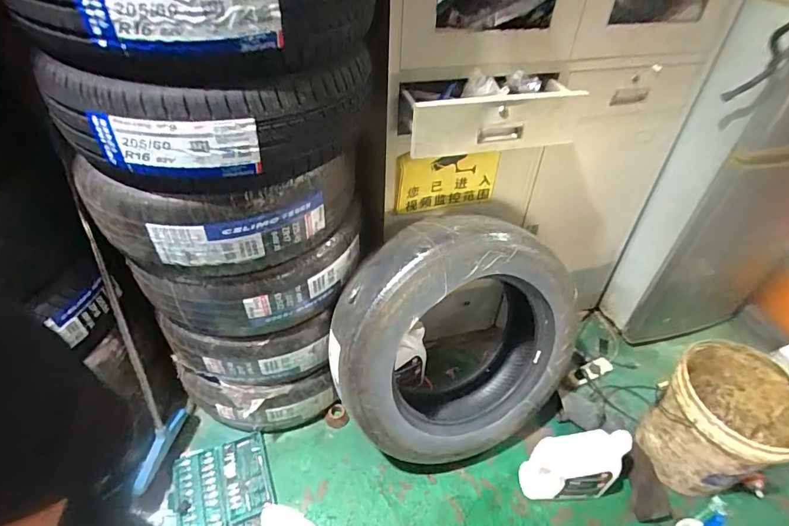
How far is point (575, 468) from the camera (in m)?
1.210
